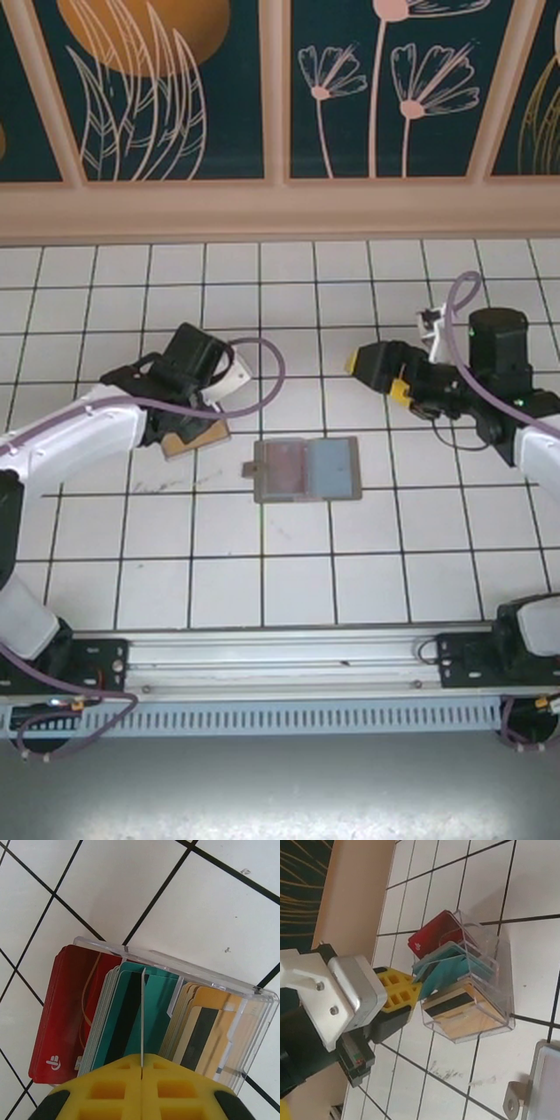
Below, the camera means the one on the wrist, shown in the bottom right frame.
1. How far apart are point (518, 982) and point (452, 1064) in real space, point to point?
14.0 centimeters
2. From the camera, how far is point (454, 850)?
51.5 centimeters
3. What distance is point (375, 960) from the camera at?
73.7 centimeters
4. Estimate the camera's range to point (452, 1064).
42.2 centimeters
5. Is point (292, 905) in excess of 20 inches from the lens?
Yes
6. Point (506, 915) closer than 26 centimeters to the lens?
No
